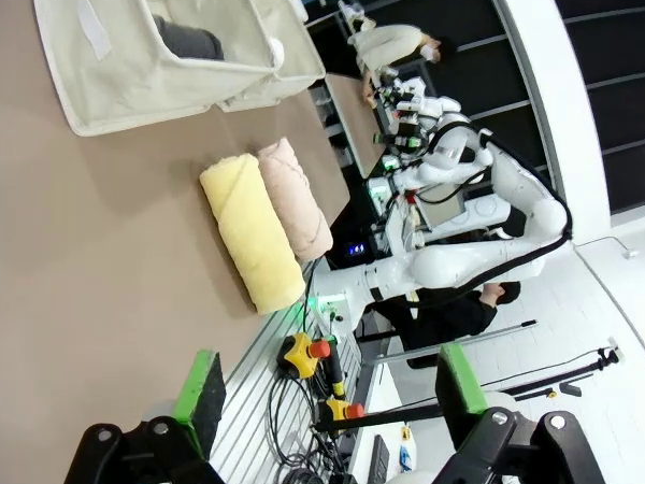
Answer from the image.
the surface at <627, 337> z distance from camera: 2.28 m
the grey towel at pixel <189, 38> observed depth: 0.42 m
nearest pick (the surface at <23, 176>, the surface at <572, 279>): The surface at <23, 176>
the surface at <502, 122> vs the surface at <300, 84> nearer: The surface at <300, 84>
which nearer the surface at <567, 31> vs the surface at <294, 58>: The surface at <294, 58>
